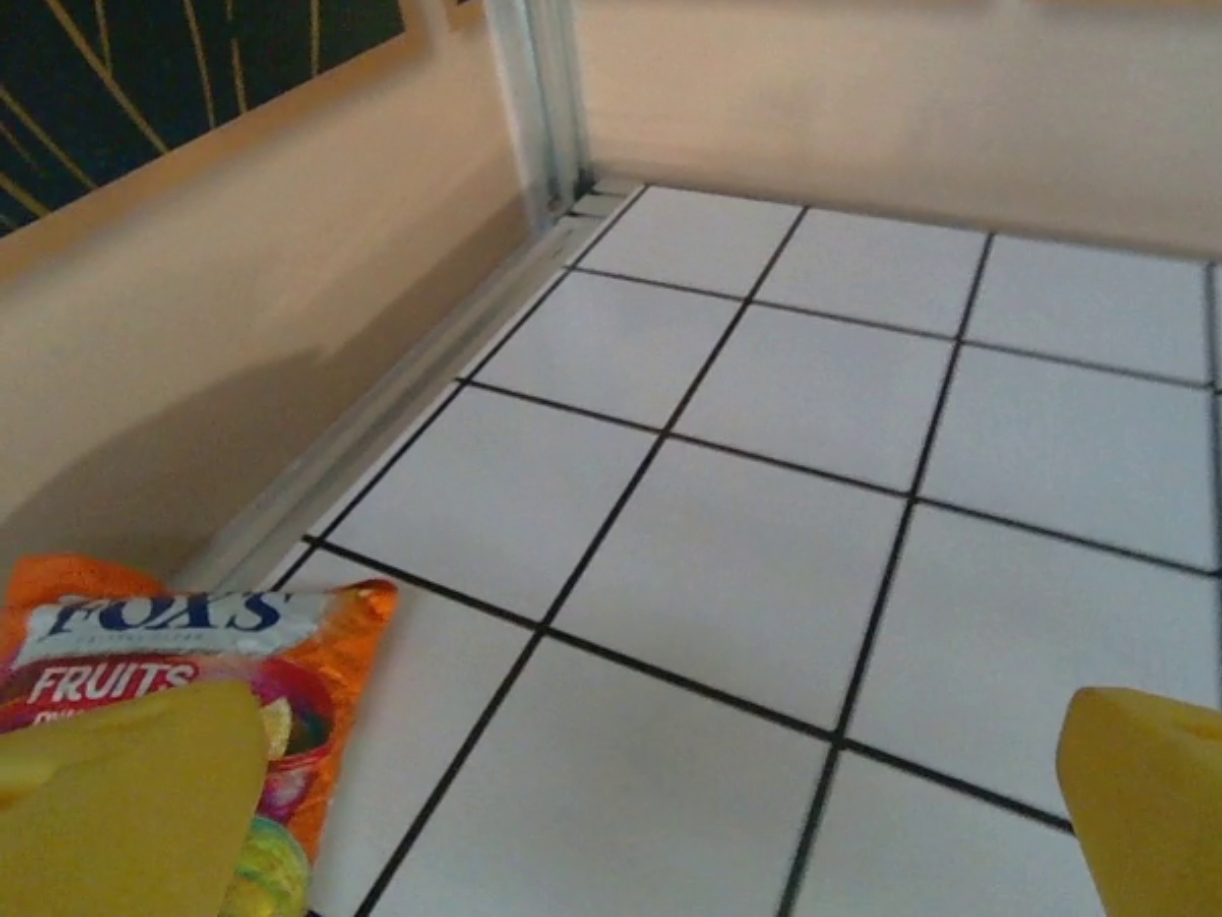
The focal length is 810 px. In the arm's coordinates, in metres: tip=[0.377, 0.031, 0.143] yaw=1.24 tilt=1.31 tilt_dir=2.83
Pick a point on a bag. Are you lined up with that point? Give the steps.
Bag: pixel (184, 653)
Spot straight below the gripper: below the image
Gap right in the image ≈ -0.141 m
Gap up in the image ≈ 0.081 m
Image right, in the arm's axes = (cos(yaw), sin(yaw)) = (cos(1.24), sin(1.24)) = (0.325, 0.946)
Image up, in the arm's axes = (-sin(yaw), cos(yaw)) = (-0.946, 0.325)
Move = gap right × image right + gap up × image up = -0.141 × (0.325, 0.946) + 0.081 × (-0.946, 0.325) = (-0.122, -0.107) m
Goal = tip + move = (0.377, 0.031) + (-0.122, -0.107) = (0.255, -0.076) m
Length of the move = √((-0.122)² + (-0.107)²) = 0.162 m
Lined up (within 0.02 m)? 0.162 ≥ 0.02, so no
